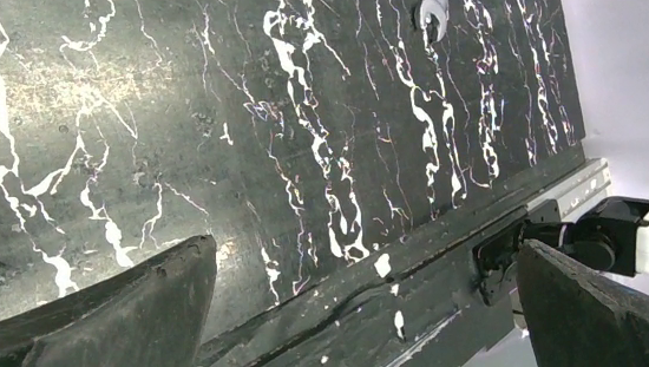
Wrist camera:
Which is farther from the spot the photo was taken from, point <144, 280> or point <28, 338>?
=> Point <144, 280>.
Quick one: depth of point <202, 20>?
=> Approx. 0.365 m.
Along the viewing direction, how far away is point <465, 135>?
=> Approx. 0.554 m.
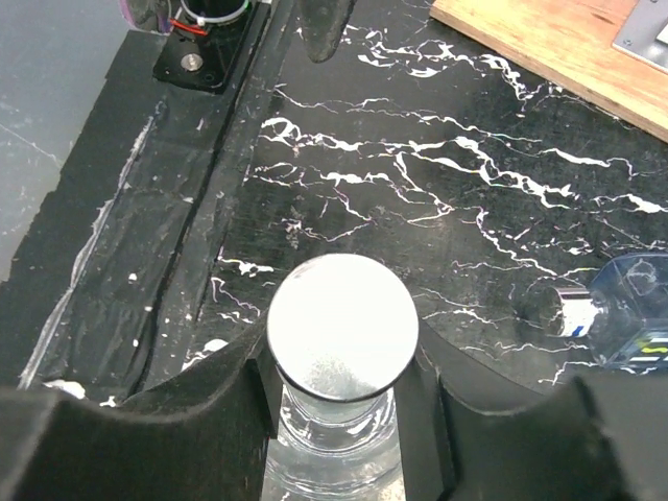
Which is farther from the spot the photo was taken from, point <13, 104> or point <332, 320>?
=> Point <13, 104>.
Quick one: depth of point <454, 432>?
=> Approx. 0.066 m.
Along the viewing direction, how far away is point <363, 394>?
=> Approx. 0.092 m.
